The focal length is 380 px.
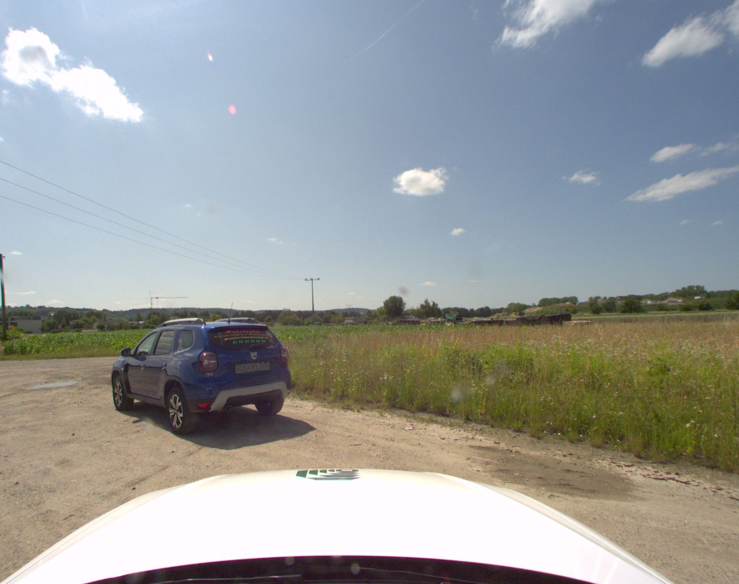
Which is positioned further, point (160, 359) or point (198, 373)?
point (160, 359)

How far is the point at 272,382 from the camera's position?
557 cm

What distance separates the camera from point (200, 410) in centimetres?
480

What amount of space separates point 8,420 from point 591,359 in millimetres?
10383

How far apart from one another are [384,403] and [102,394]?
668cm

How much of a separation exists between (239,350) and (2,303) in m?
39.6

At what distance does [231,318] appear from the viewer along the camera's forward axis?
6.60 metres

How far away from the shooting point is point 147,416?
20.2 feet

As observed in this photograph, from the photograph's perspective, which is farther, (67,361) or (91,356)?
(91,356)

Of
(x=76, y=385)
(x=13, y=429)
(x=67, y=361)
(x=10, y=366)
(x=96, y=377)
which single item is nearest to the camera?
(x=13, y=429)

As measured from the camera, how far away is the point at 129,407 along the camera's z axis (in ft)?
22.0

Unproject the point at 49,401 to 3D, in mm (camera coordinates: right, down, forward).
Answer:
(-6957, 2330, 7294)

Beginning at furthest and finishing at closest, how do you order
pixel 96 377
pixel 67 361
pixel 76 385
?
pixel 67 361 → pixel 96 377 → pixel 76 385

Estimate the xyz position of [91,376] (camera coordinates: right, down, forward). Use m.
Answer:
(-9.15, 2.71, 11.28)

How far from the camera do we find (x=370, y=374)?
7.89 meters

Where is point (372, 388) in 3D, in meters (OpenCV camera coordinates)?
(0.01, 1.89, 7.51)

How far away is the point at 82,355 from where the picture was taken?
17570mm

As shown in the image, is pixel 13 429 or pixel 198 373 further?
pixel 13 429

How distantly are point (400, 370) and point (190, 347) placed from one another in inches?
159

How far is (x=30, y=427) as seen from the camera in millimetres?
5373

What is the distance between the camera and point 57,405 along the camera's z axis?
7035 mm

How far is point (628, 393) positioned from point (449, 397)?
245 centimetres

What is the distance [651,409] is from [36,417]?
957 centimetres
